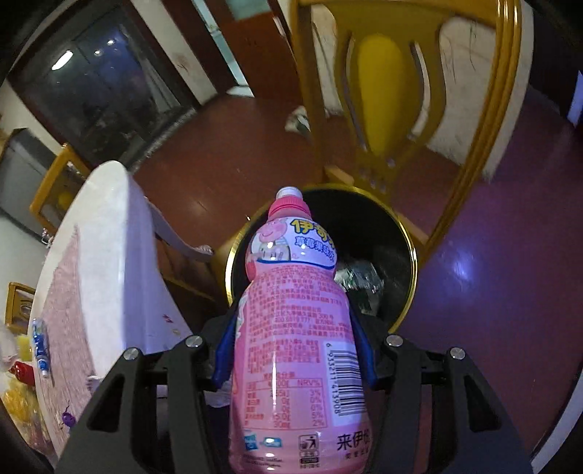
So how far away from us is the spot at <411, 208> in this picture? (in cm) Format: JSON
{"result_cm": 97.0}
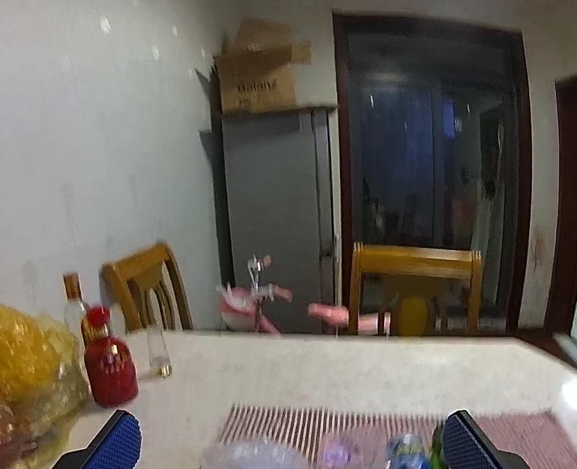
So how far away from us is the spot at <377, 176> in this picture? (in cm) Format: JSON
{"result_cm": 281.7}
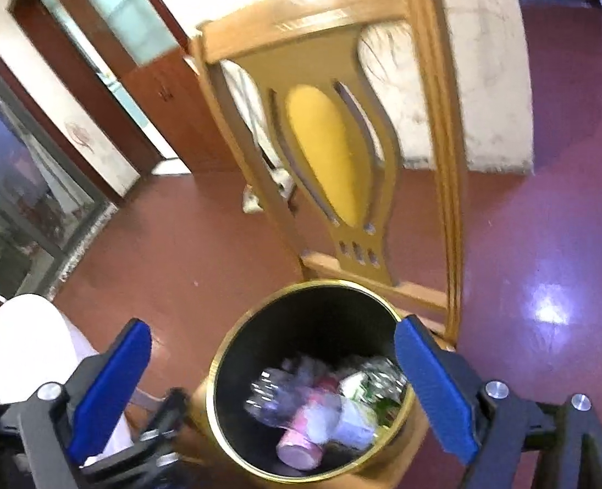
So how far away from us is the spot at <242, 224> in this picture? (in cm) Format: JSON
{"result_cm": 172.1}
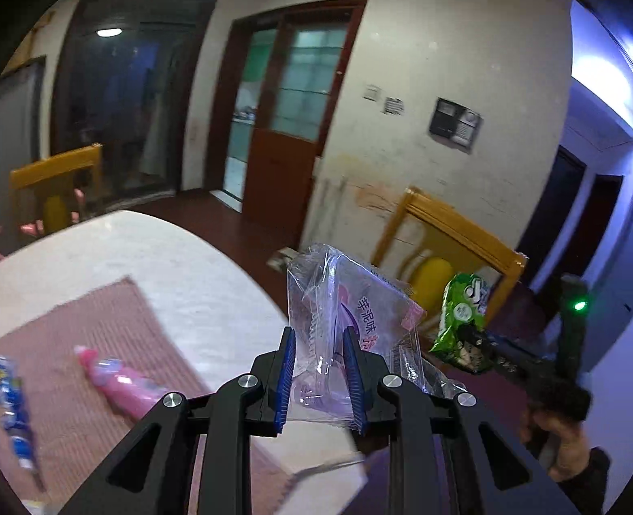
So how far away from us is the spot at <138, 185> in this picture? (in cm) Format: JSON
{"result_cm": 224.9}
